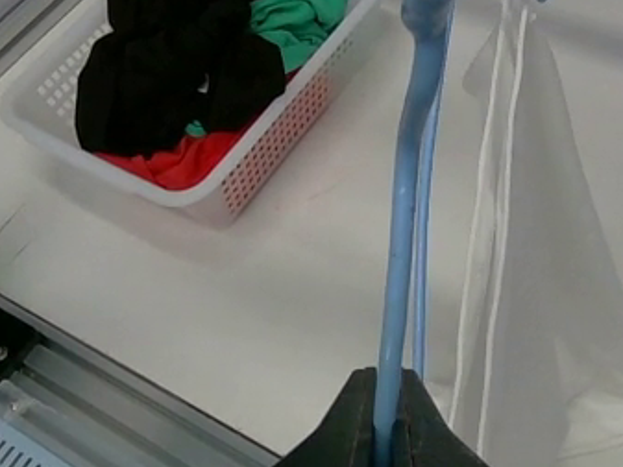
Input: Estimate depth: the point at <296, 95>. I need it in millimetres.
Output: 663
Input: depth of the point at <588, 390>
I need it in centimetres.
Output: 52.2
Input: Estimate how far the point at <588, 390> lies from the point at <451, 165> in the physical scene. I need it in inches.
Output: 10.3
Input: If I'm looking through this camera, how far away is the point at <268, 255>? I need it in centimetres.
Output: 68.0
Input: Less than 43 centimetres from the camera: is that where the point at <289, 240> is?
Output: no
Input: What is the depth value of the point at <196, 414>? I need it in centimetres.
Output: 60.3
